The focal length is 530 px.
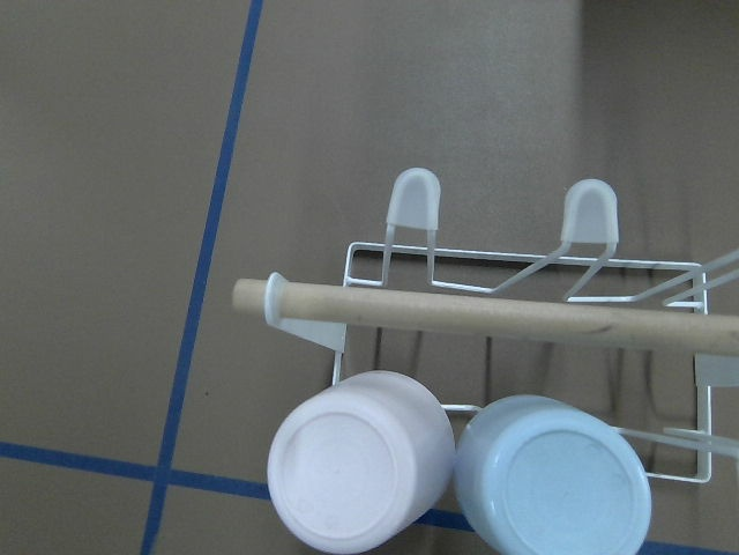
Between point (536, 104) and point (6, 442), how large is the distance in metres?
0.448

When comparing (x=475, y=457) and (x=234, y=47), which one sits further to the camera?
(x=234, y=47)

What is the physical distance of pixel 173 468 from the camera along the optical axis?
358 mm

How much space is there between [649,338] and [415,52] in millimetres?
303

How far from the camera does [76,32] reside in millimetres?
446

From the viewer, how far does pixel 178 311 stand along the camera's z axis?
1.255 ft

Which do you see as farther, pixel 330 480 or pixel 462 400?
pixel 462 400

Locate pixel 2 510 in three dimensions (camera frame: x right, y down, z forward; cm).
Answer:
(-25.4, 16.2, 36.5)

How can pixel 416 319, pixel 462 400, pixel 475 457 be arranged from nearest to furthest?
1. pixel 416 319
2. pixel 475 457
3. pixel 462 400

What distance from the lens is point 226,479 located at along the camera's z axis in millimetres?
353

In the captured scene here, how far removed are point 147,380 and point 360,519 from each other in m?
0.240

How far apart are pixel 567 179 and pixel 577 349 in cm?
11.7

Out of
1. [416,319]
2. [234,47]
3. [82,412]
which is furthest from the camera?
[234,47]

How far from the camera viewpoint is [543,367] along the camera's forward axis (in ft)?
1.126

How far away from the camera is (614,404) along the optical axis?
1.095 ft

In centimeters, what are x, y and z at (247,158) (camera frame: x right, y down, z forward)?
(-9.3, -8.8, 40.2)

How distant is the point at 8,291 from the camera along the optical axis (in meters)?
0.401

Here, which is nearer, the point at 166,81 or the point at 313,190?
the point at 313,190

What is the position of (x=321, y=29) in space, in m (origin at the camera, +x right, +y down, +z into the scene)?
(-0.039, -0.193, 0.419)

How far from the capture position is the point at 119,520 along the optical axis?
35.5cm

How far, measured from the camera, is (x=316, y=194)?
1.278ft

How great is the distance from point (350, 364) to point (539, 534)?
19.3cm

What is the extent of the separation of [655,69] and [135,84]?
39.5cm
